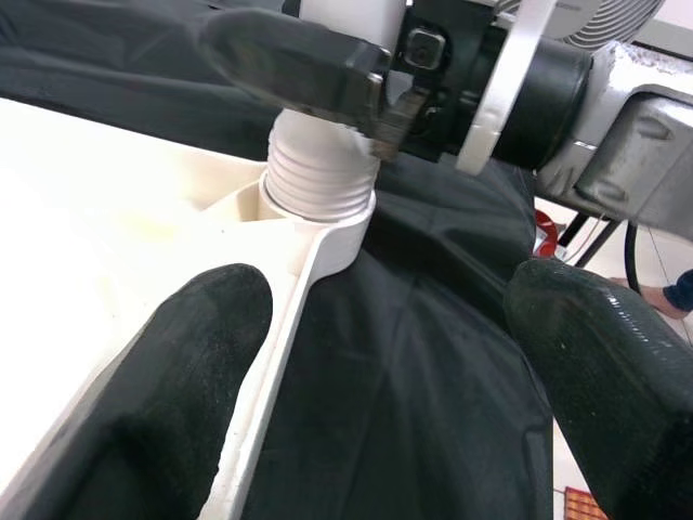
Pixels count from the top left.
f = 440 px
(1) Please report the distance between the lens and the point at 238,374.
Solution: 0.081 meters
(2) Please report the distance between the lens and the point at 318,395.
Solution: 0.180 meters
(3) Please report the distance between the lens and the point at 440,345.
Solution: 0.212 meters
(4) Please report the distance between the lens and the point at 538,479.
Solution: 0.179 meters
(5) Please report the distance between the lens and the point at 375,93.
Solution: 0.116 meters
